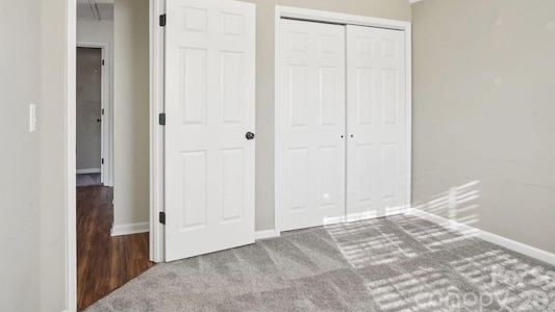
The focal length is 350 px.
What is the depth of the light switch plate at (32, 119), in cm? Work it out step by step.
Endpoints: (32, 103), (32, 132)
Actual span ~ 13.8 cm
Apparent span = 132 - 103 = 29 px
Distance from the camera = focal length * actual span / apparent span = 350 * 13.8 / 29 = 166.6 cm
